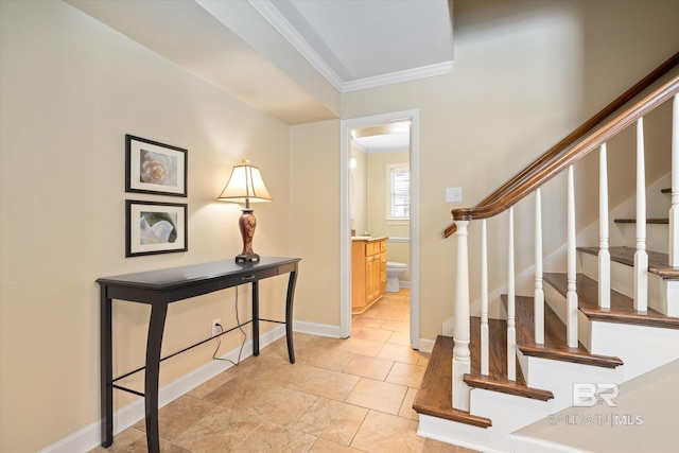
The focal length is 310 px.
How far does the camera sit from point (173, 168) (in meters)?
1.94

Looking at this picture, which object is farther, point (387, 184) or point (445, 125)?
point (387, 184)

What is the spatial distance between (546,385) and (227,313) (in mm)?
2048

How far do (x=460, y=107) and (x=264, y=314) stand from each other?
2.46 metres

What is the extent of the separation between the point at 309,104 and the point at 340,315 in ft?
6.40

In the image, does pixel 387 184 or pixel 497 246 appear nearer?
pixel 497 246

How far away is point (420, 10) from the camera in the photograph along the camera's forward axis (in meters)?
1.88

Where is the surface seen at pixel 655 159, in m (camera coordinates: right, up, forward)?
(2.09, 0.44, 2.02)

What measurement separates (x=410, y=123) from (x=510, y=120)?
783mm

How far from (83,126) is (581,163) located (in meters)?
3.05

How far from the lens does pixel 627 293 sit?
150 cm

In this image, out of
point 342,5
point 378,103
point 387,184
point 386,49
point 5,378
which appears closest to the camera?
point 5,378

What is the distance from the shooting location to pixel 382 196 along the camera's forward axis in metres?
5.59

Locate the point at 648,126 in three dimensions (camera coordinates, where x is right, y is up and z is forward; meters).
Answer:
(2.06, 0.67, 2.04)

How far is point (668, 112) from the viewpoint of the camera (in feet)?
6.56

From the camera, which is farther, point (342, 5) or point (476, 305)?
point (476, 305)

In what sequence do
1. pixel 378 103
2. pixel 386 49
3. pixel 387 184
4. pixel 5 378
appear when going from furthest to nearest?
1. pixel 387 184
2. pixel 378 103
3. pixel 386 49
4. pixel 5 378

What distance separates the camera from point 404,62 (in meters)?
2.49

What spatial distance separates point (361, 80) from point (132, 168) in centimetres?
202

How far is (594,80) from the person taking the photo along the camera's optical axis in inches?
85.5

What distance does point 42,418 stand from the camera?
135 centimetres

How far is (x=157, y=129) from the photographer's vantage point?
1.85 metres

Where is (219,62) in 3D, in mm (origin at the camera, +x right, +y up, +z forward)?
(-757, 1034, 1923)
